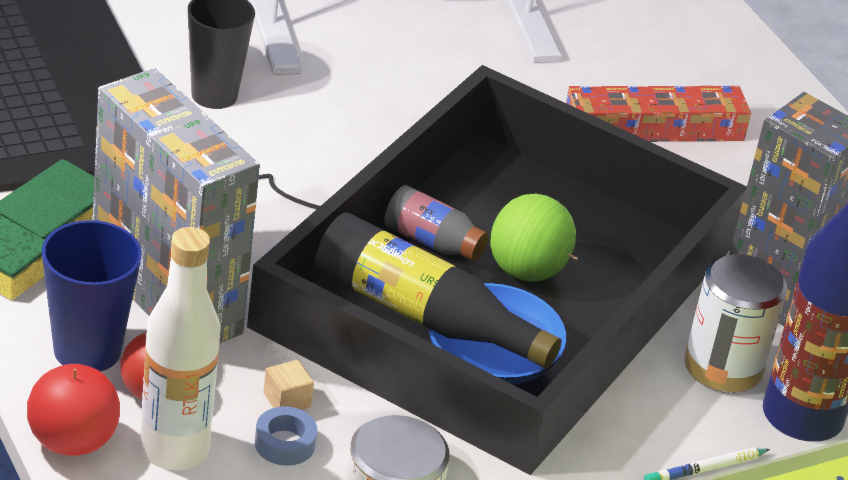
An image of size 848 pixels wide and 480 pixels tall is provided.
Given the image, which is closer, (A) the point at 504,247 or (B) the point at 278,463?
(B) the point at 278,463

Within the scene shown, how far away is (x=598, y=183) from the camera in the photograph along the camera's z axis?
2.456m

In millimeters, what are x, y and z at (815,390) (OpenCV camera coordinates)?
(345, 133, 2182)

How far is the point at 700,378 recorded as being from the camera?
225.4 centimetres

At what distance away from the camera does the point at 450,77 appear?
258.3 cm

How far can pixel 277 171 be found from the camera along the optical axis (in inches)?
95.56

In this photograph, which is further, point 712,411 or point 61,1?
point 61,1

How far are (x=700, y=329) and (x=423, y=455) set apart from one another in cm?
30.1

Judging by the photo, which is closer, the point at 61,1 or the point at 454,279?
the point at 454,279

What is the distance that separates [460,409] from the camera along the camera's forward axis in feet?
7.054

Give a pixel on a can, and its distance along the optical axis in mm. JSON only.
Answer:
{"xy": [735, 323], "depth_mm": 2200}

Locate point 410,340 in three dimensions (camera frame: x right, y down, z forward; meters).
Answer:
(-0.012, 0.087, 2.148)

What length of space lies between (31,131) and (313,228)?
337mm

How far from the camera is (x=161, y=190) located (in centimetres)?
214.3

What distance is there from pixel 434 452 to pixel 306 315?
0.185 m

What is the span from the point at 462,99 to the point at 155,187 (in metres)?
0.402

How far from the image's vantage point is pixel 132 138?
7.064ft

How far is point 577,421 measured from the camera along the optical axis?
2202 mm
